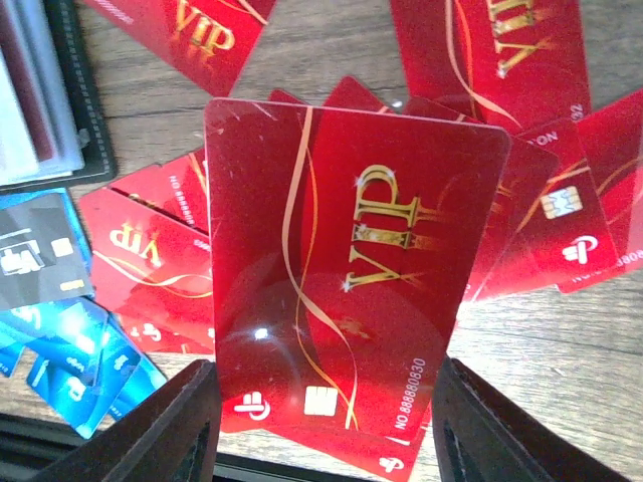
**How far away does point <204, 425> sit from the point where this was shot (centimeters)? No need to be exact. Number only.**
9

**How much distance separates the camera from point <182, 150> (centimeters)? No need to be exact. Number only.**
17

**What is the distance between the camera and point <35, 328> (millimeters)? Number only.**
225

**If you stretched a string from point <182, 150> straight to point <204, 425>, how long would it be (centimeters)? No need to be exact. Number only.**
12

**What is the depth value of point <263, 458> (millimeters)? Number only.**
204

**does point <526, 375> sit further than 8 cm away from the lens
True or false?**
true

